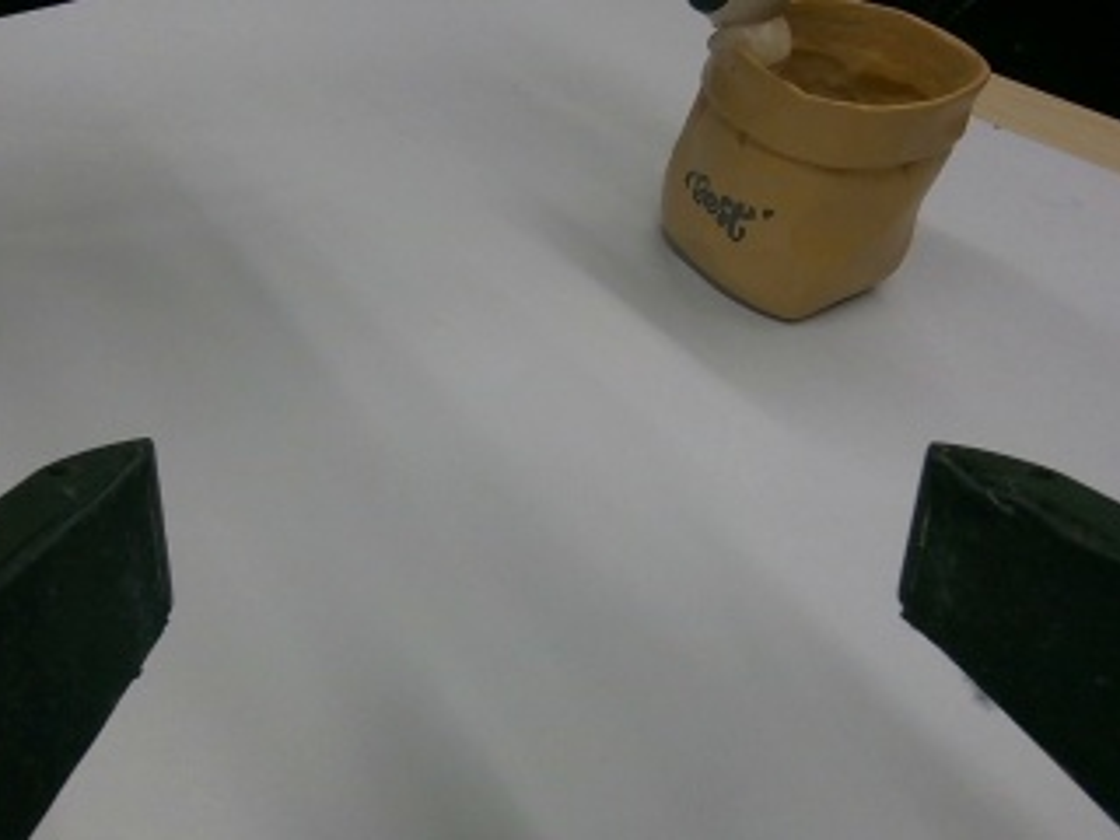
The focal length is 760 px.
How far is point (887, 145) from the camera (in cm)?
20.8
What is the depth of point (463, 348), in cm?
25.2
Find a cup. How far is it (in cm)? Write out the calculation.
Position in the image: (817, 159)
Opposite edges: (694, 99), (920, 203)
Size in the image = √((920 − 694)² + (203 − 99)²) = 249 px
Actual size ≈ 7.6 cm
Depth = focal length × actual size ÷ size in the image = 760 × 7.6 ÷ 249 = 23.2 cm
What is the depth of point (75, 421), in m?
0.233
